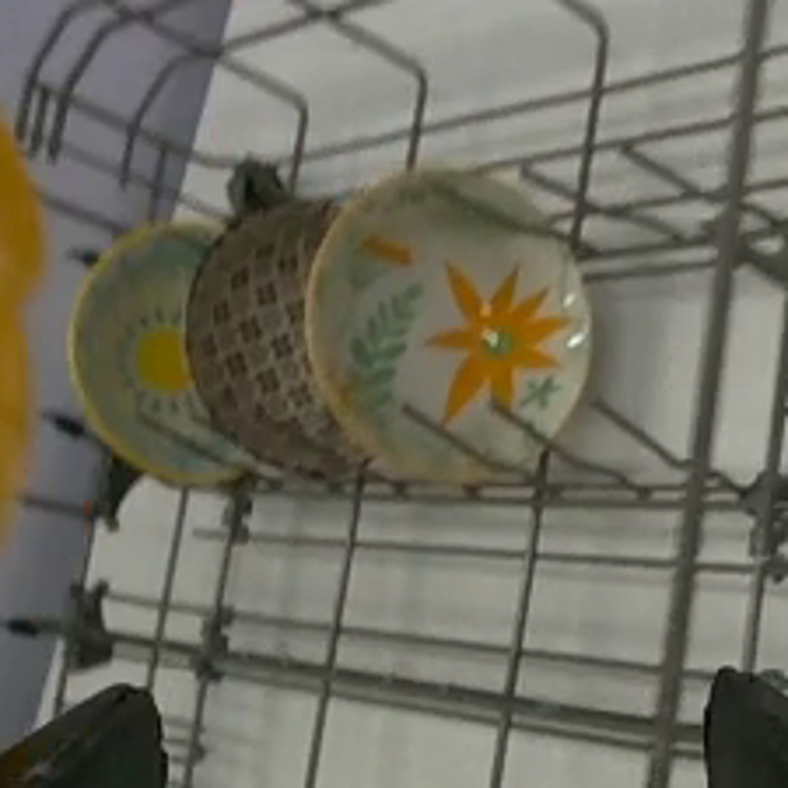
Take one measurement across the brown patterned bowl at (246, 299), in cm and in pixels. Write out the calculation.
Actual size ~ 10.7 cm
Edges: (253, 214), (282, 468)
Size in pixels = sqrt((282 - 253)**2 + (468 - 214)**2) = 256 px
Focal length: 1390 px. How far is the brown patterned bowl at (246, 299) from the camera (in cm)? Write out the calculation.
Depth = focal length * actual size / size in pixels = 1390 * 10.7 / 256 = 58.1 cm
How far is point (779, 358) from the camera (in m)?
0.507
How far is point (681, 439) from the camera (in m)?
0.537
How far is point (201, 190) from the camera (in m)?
0.836
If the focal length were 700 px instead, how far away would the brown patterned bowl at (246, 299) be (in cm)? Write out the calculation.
Depth = focal length * actual size / size in pixels = 700 * 10.7 / 256 = 29.3 cm
